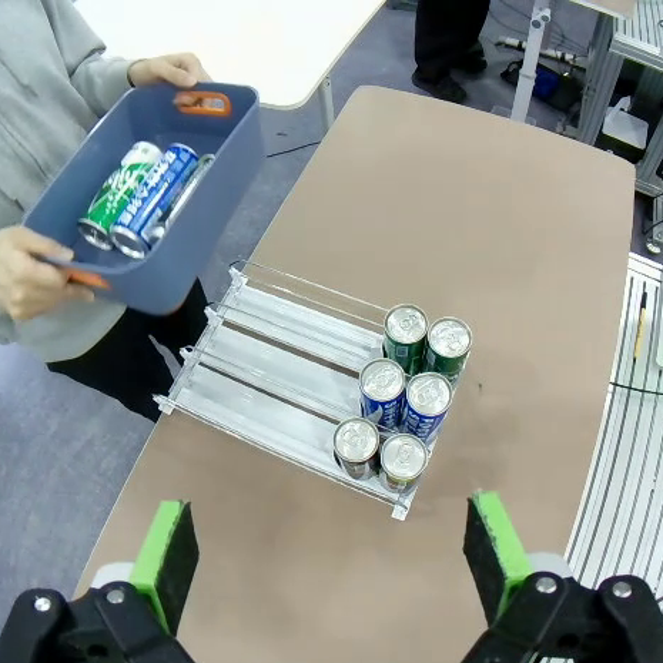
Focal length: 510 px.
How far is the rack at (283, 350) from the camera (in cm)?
76.2
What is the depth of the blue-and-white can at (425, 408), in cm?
56.9
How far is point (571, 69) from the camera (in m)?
2.33
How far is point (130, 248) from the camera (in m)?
0.56
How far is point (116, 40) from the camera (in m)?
1.21
